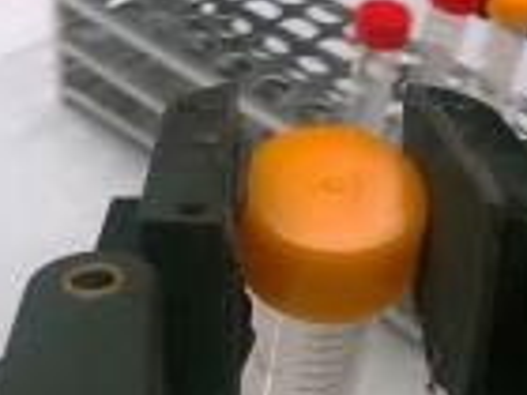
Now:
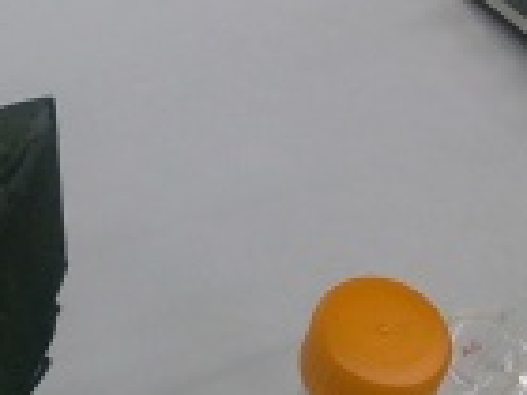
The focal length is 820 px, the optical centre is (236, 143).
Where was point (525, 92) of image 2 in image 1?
[119, 180]
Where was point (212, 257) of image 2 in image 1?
out of view
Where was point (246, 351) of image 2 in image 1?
out of view
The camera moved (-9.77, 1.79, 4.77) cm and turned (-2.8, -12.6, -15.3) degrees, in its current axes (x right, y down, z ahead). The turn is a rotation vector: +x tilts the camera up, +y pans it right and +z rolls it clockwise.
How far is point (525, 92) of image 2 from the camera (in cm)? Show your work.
Same point in image 1: (119, 180)
Lens distortion: small
With the camera's turn undone = (119, 180) rotated by (2.8, 12.6, 15.3) degrees = (298, 132)
Disparity in x = 298 - 525 = -227 px
Pixels from centre = 298 - 236 = 62 px
Depth = (focal length · move right - pixels from centre · move ahead) / disparity = (820 · (-9.77) - 62 · 4.77) / (-227) = (-8011.4 - 295.74) / (-227) = -8307.14 / (-227) = 36.6 cm
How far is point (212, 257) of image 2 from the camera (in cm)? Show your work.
Same point in image 1: out of view, so can't triangulate
Depth ≈ 27.5 cm
